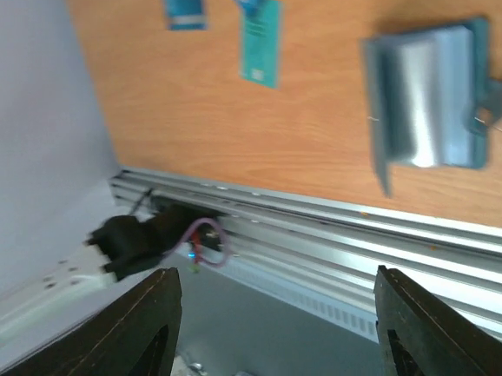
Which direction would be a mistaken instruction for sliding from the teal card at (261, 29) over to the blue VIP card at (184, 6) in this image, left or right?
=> Right
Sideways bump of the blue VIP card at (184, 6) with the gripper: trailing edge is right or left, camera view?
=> Right
